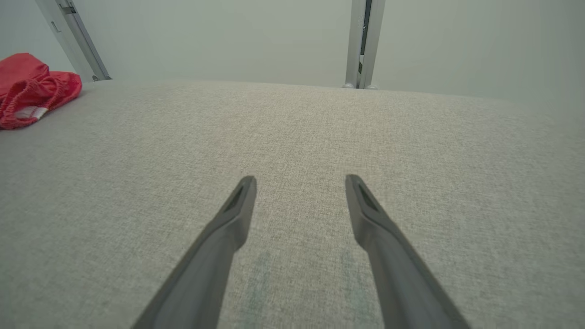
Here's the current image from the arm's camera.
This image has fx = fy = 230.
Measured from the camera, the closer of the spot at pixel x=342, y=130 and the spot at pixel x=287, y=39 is the spot at pixel x=342, y=130.
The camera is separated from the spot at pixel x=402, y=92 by 31.1 cm.
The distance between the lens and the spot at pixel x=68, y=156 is 22.3 cm.
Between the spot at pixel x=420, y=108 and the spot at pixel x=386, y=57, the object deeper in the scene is the spot at pixel x=386, y=57.
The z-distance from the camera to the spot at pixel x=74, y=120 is 28.7 cm.
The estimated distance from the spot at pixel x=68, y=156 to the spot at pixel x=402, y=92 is 40.7 cm.
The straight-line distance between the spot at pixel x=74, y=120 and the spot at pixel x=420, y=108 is 44.4 cm.
